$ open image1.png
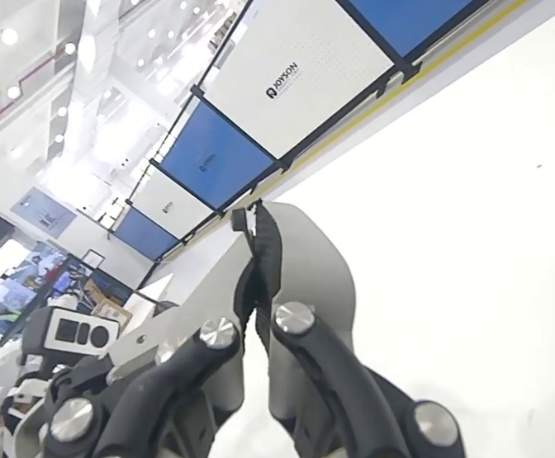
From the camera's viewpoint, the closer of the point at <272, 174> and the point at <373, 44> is the point at <373, 44>.
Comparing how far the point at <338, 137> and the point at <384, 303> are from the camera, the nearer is the point at <384, 303>.
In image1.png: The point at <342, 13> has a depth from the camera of 2.3m.
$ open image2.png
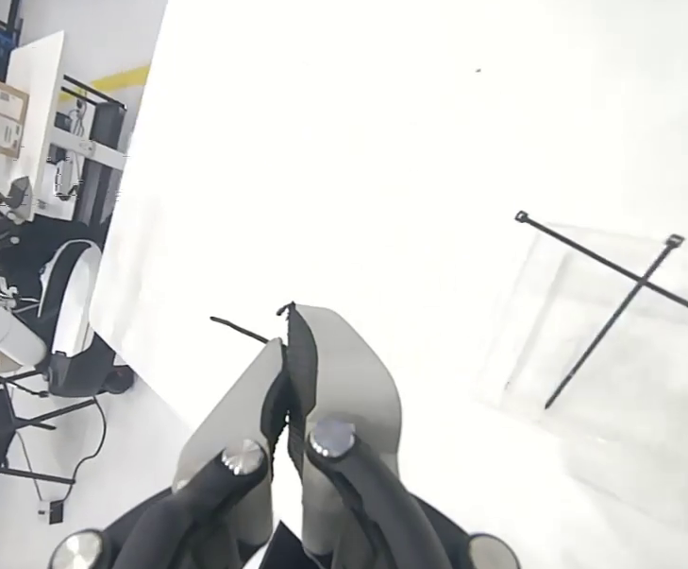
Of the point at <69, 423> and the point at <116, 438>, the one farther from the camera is the point at <69, 423>.
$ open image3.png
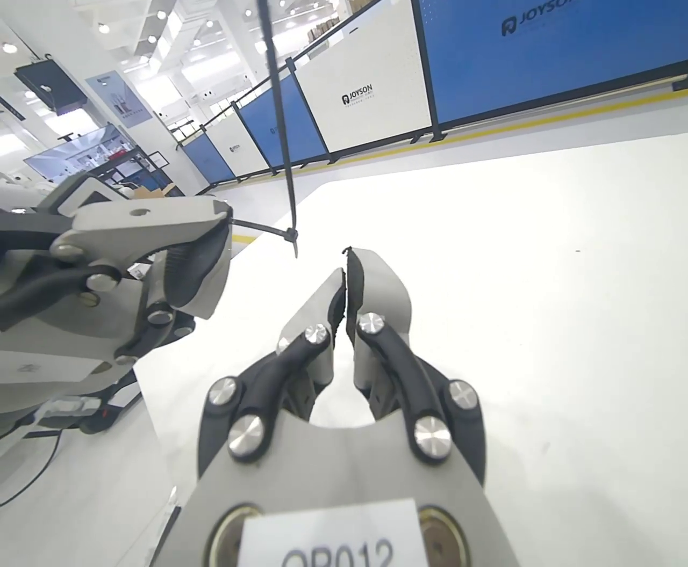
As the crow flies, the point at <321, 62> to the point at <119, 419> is 3.1m.
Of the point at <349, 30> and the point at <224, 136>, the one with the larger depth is the point at <224, 136>.
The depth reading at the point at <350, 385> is 0.2m.
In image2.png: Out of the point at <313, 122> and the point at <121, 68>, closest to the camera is the point at <313, 122>.
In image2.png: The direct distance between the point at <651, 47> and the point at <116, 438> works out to 2.4m.
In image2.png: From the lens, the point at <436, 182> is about 0.3m away.
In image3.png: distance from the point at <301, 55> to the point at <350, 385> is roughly 3.1m
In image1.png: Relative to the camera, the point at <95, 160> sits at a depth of 6.3m.
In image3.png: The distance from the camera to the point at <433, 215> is 0.4m.
